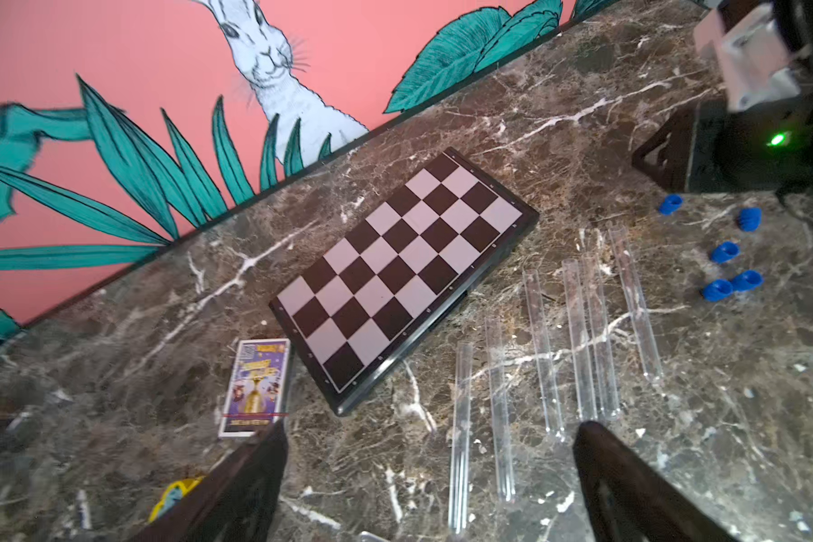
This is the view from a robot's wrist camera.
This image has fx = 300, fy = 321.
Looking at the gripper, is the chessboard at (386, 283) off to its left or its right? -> Left
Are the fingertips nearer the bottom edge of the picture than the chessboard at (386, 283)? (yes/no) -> Yes
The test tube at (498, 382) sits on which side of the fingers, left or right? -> Right
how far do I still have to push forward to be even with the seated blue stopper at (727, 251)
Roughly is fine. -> 21cm
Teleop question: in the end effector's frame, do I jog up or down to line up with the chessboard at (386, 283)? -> Down
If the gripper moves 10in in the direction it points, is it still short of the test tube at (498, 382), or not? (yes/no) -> No
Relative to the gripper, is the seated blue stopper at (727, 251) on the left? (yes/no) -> No
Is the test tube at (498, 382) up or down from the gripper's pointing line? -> Down
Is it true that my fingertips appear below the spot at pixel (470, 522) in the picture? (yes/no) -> No
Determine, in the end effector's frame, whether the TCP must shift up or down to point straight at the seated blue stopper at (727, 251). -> Down
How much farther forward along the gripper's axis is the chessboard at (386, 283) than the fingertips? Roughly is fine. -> 22cm
